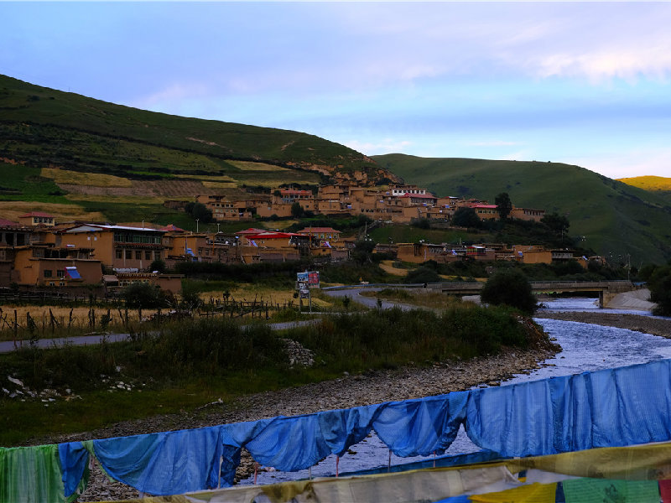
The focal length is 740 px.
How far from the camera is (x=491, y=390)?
12.0 m

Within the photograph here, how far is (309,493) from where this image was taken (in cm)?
1055

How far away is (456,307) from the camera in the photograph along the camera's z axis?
50.0 meters

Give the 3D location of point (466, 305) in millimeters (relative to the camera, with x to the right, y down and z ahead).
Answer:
(9962, 4107, 56037)

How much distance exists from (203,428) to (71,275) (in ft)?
125

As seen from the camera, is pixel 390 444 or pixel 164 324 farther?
pixel 164 324

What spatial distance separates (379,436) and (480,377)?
1982 centimetres

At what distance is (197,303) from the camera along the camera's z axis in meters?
42.5

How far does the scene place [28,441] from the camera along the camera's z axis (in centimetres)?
1846

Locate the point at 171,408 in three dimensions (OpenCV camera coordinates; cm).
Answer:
(-504, 483, 2287)

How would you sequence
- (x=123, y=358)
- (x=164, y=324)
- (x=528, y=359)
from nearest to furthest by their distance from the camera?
(x=123, y=358)
(x=164, y=324)
(x=528, y=359)

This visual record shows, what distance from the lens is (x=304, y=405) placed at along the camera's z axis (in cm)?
2463

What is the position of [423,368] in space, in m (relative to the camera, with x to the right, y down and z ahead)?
(4.03, 5.33, 33.65)

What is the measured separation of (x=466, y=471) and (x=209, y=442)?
3.94 metres

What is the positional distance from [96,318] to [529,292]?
41.0m

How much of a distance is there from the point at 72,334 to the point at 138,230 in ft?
119

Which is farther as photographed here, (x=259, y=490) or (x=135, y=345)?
(x=135, y=345)

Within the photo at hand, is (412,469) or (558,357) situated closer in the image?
(412,469)

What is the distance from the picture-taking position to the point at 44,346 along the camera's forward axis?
1011 inches

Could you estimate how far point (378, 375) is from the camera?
3133 centimetres

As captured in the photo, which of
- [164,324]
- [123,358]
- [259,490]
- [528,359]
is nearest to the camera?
[259,490]

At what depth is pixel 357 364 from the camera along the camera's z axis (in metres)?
32.4

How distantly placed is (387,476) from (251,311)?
32.3 m
